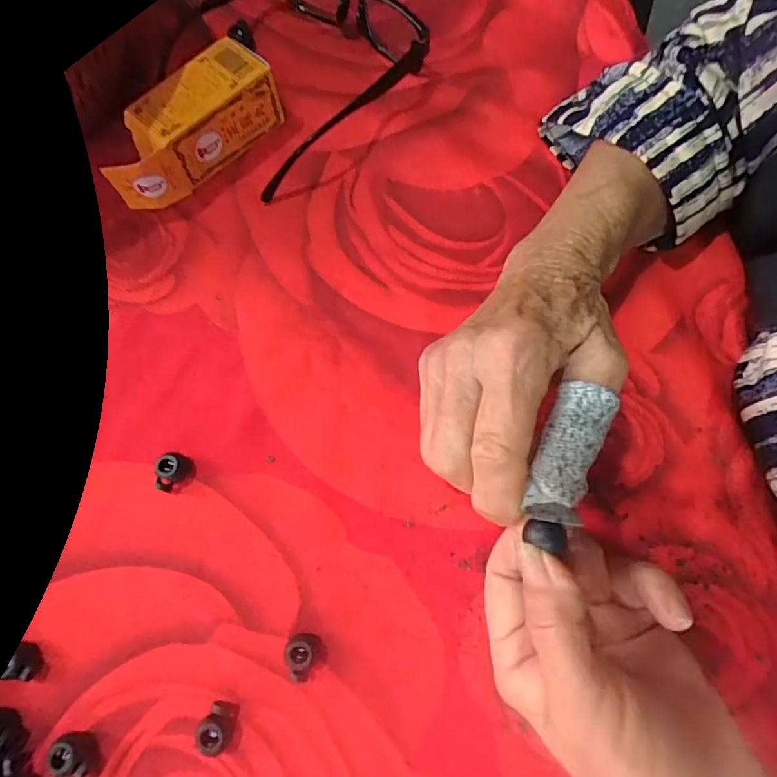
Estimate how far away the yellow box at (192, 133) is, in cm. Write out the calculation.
Edge pixels: (114, 188), (269, 65)
Physical size ≈ 11.9 cm
Size in the image = √((269 − 114)² + (188 − 65)²) = 198 px
Focal length ≈ 490 px
Depth = focal length × physical size ÷ size in the image = 490 × 11.9 ÷ 198 = 29.4 cm
